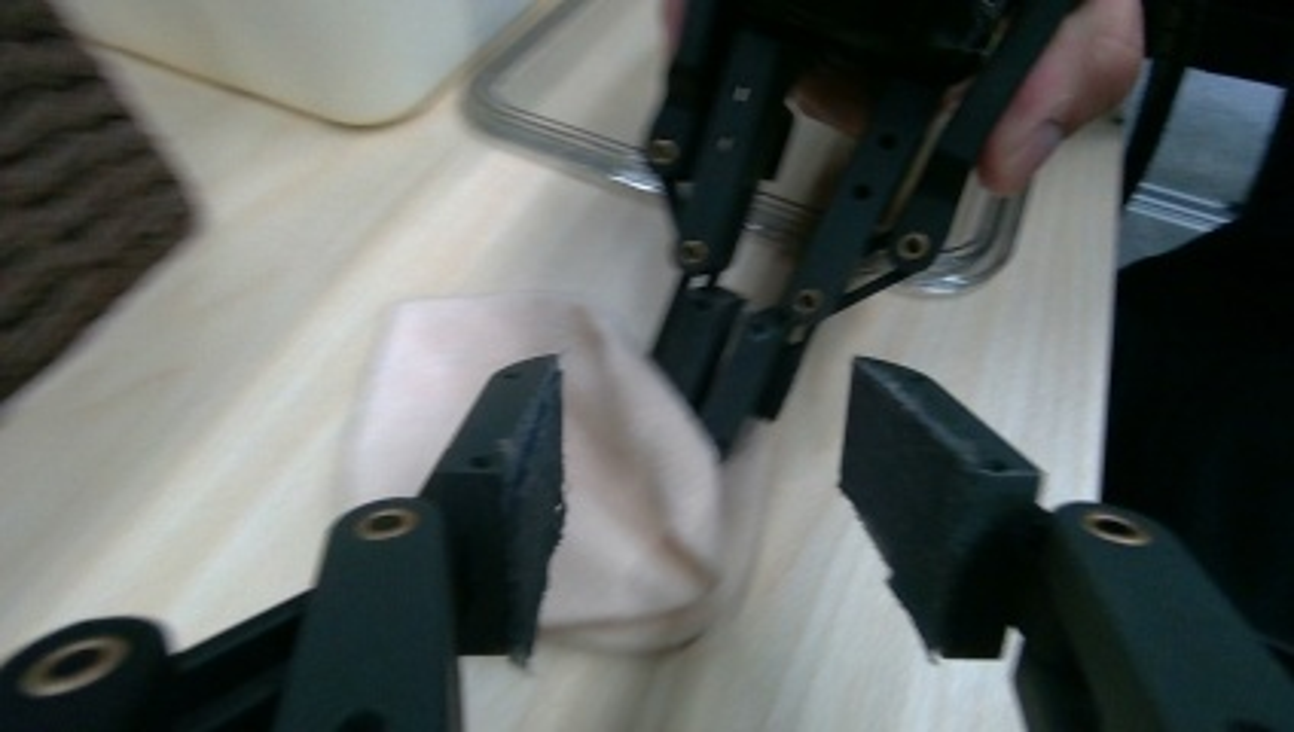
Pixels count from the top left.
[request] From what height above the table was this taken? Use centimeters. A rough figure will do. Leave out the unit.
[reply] 15
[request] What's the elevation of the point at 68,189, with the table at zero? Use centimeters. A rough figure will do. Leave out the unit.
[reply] 3
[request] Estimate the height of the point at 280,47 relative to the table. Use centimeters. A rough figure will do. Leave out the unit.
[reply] 3
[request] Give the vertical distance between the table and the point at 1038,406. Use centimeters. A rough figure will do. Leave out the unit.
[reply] 0
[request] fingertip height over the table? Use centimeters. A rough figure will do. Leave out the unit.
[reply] 6
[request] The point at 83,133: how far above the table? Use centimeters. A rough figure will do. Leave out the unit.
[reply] 4
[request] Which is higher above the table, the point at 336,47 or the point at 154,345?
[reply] point at 336,47
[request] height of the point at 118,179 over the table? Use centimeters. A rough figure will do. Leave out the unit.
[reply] 3
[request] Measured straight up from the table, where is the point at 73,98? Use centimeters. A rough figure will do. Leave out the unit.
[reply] 5
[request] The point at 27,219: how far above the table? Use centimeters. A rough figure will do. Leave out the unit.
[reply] 3
